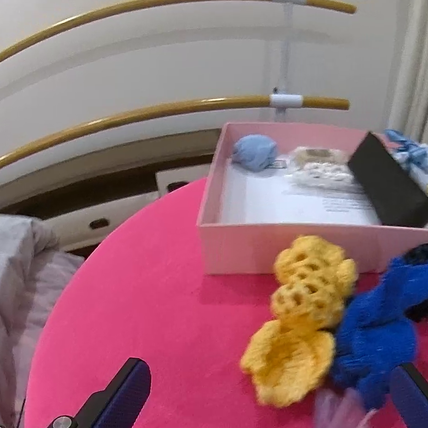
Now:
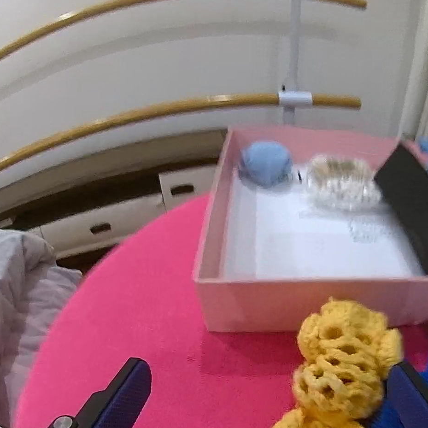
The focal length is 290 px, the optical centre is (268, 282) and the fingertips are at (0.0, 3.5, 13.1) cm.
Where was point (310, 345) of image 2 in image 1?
[283, 269]
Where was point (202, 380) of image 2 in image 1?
[201, 308]
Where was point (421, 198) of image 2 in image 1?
[384, 174]
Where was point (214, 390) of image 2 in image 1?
[211, 315]
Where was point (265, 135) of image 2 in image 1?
[256, 129]
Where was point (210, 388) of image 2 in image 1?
[208, 313]
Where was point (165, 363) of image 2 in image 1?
[169, 300]
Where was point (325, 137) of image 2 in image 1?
[307, 130]
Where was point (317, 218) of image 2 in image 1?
[297, 194]
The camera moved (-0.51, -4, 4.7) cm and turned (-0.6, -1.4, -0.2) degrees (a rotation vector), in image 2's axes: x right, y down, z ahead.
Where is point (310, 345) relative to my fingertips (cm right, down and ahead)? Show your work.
Match in image 1: (283, 269)
Lens distortion: small
Corrected for the turn = (283, 269) rotated by (0.6, 1.4, 0.2) degrees = (290, 266)
Disparity in y = 266 - 345 = -79 px
Pixels from centre = 266 - 282 = -16 px
Depth = (focal length × move down - pixels from centre × move ahead) / disparity = (290 × (-4) - (-16) × 4.7) / (-79) = (-1160 - (-75.2)) / (-79) = -1084.8 / (-79) = 13.7 cm
Right of the camera = (x - centre x) × depth / focal length = (310 - 268) × 13.7 / 290 = 2.0 cm
Down from the camera = (y - centre y) × depth / focal length = (345 - 282) × 13.7 / 290 = 3.0 cm
From the fingertips = (right, down, depth) - fingertips = (2.0, 3.0, 13.7) - (0.0, 3.5, 13.1) = (2.0, -0.5, 0.6) cm
Between the fingers? maybe
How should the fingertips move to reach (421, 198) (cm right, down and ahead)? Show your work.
Match in image 1: (384, 174)
Lens distortion: too large to triangulate
Depth by eye ≈ 20.4 cm
Right of the camera ≈ 12.3 cm
Down from the camera ≈ -6.8 cm
From the fingertips = (right, down, depth) - fingertips = (12.3, -6.8, 20.4) - (0.0, 3.5, 13.1) = (12.3, -10.3, 7.3) cm
Between the fingers? no
